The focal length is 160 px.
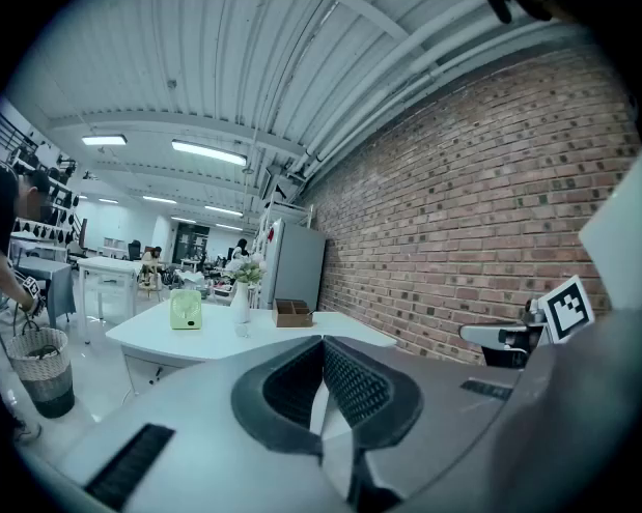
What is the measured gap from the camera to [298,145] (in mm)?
2082

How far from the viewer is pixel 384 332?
0.954 meters

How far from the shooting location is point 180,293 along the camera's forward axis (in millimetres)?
511

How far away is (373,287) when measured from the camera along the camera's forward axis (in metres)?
1.113

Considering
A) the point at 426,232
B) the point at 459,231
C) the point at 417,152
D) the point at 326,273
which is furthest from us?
the point at 326,273

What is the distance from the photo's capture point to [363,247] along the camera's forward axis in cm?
128.2

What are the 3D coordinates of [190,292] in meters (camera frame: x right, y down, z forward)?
(-0.557, 0.154, 0.546)

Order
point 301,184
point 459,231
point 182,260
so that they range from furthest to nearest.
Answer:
point 182,260 → point 301,184 → point 459,231

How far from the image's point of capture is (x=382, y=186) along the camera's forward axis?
46.57 inches

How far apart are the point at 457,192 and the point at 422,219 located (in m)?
0.257

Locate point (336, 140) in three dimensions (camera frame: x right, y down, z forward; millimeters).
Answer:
(172, -1286, 1503)

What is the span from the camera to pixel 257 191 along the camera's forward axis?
11.864 feet

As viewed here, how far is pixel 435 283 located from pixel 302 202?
8.726 ft

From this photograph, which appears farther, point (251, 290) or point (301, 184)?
point (301, 184)

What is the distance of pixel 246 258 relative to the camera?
0.714 m

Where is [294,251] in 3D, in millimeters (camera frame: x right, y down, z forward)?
(-271, -52, 1559)

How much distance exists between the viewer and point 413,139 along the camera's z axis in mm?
926

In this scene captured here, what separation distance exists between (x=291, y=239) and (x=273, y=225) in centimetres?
34.1

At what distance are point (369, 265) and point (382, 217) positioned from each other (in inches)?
15.34

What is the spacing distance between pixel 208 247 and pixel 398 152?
15.485ft

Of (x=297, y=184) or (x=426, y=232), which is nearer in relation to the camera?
(x=426, y=232)

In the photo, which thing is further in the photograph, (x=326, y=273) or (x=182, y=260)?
(x=182, y=260)

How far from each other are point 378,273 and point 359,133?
151.8 cm
